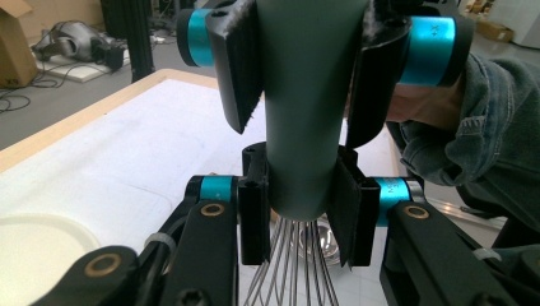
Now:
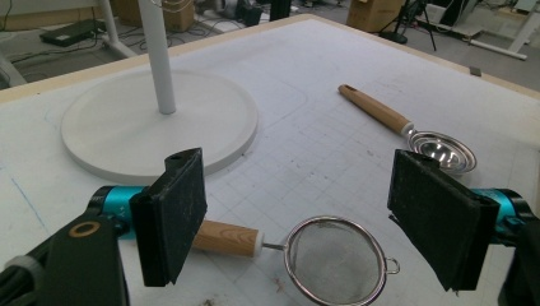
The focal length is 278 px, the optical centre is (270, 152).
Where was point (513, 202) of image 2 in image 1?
on the gripper
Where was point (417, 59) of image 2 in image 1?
hidden
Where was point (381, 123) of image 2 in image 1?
hidden
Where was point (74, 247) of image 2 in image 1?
on the gripper
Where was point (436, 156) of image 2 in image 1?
[316, 242]
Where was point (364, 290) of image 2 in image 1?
out of view
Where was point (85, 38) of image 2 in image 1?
out of view
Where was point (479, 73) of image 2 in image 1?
hidden
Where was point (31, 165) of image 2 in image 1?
out of view
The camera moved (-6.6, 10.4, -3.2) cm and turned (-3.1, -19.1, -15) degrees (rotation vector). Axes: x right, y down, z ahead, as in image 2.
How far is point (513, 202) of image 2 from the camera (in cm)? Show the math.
In image 1: it moves with the camera, so can't triangulate
Depth by eye ≈ 7.3 cm
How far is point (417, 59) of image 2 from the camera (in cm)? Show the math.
In image 1: hidden, so can't triangulate
Depth by eye ≈ 56.4 cm
